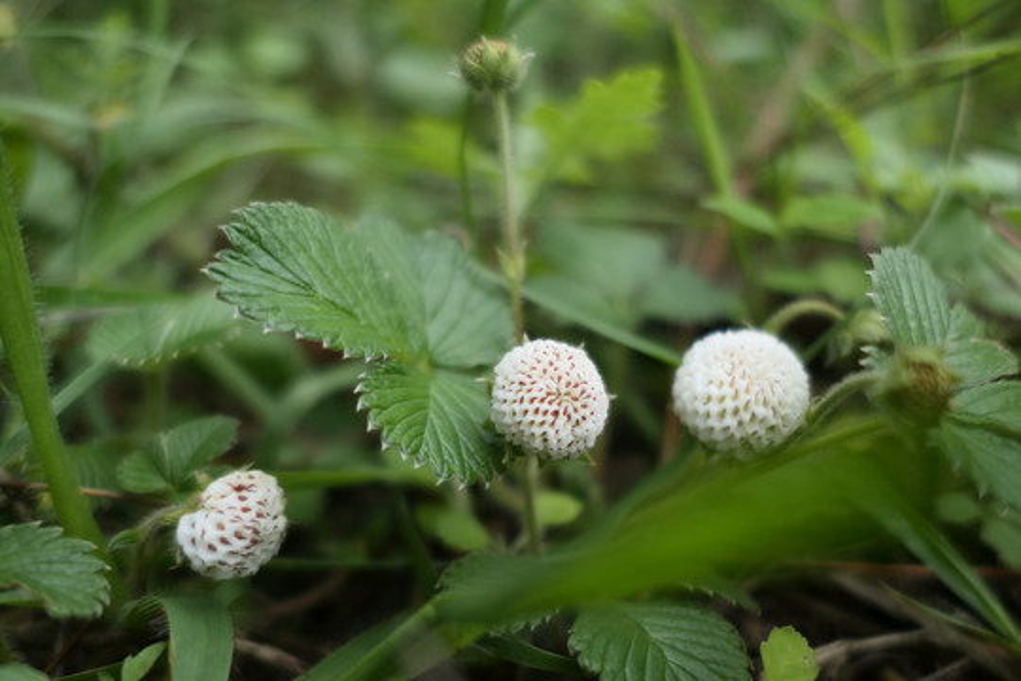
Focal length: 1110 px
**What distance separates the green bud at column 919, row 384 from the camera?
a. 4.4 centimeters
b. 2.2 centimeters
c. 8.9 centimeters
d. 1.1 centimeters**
c.

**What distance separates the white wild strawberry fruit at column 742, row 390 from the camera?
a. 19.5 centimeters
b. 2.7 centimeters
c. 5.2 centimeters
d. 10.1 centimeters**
d.

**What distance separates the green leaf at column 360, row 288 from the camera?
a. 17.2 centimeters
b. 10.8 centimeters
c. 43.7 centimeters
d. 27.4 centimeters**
b.

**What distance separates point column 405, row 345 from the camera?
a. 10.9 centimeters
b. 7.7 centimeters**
a.

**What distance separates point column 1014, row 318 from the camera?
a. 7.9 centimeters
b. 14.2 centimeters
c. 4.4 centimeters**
b.

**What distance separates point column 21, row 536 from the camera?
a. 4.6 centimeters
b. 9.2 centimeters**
b.

